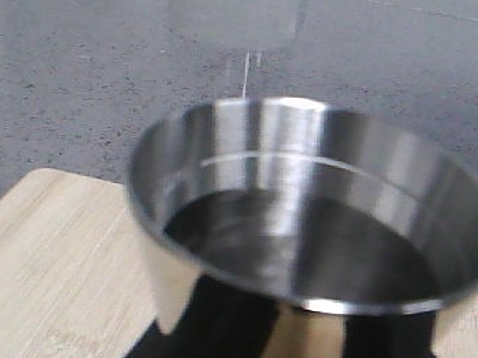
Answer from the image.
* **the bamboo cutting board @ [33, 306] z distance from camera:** 0.250 m
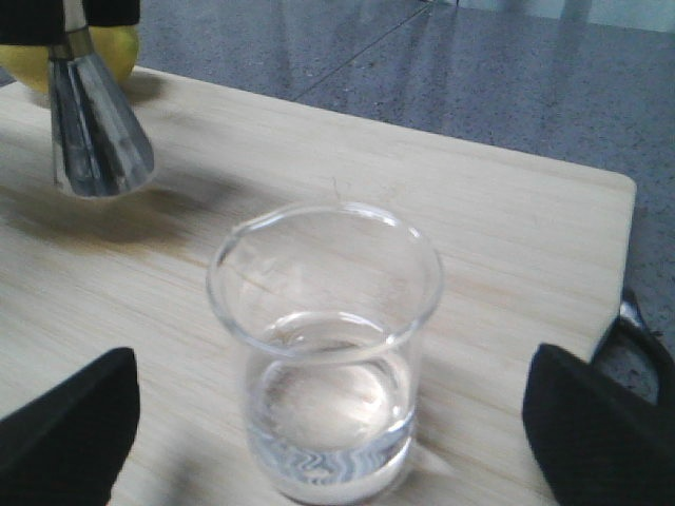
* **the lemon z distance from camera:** 0.293 m
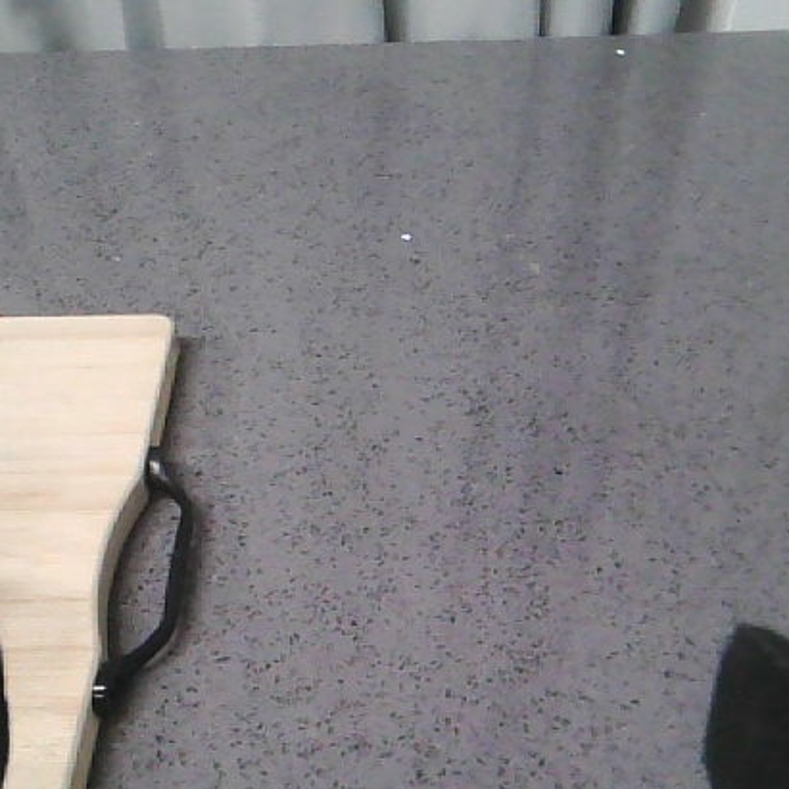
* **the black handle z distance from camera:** 0.307 m
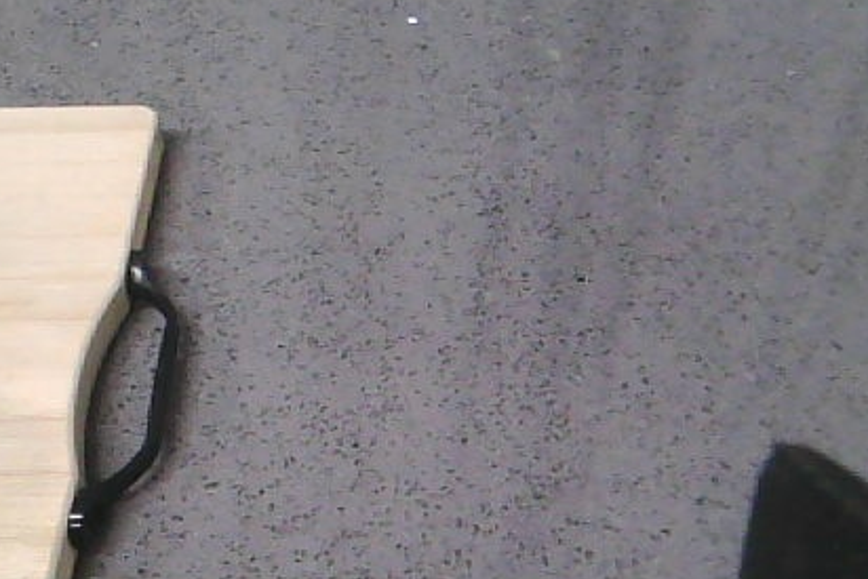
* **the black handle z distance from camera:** 0.307 m
